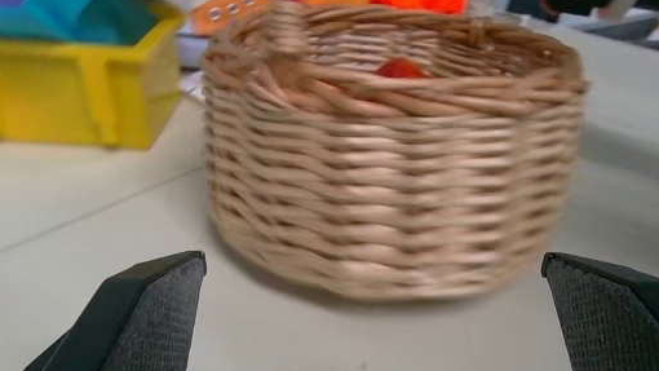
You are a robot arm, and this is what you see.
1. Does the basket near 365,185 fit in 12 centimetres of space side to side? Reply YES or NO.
NO
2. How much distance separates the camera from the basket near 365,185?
I'd estimate 20.6 centimetres.
